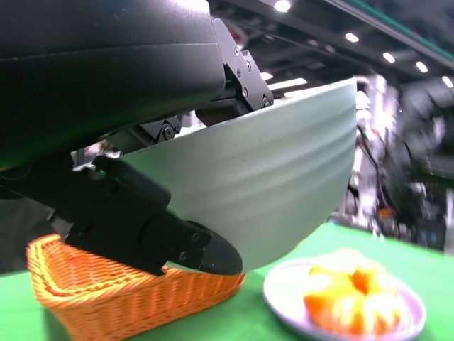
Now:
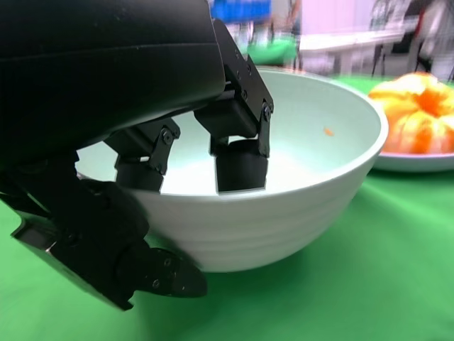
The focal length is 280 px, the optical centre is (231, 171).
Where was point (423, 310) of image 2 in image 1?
out of view
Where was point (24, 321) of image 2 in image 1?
out of view
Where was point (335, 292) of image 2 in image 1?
out of view
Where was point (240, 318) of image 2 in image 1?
out of view
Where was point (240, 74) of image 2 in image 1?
on the gripper
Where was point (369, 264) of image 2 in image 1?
out of view
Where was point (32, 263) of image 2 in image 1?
out of view
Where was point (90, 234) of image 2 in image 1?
on the gripper
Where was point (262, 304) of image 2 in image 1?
out of view
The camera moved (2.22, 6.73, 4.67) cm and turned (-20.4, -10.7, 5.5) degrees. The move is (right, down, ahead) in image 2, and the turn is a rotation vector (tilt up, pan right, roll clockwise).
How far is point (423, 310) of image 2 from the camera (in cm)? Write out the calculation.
In image 1: out of view, so can't triangulate
Depth by eye ~ 15.0 cm
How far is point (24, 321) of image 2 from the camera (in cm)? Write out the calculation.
In image 1: out of view, so can't triangulate
Depth by eye ~ 16.8 cm
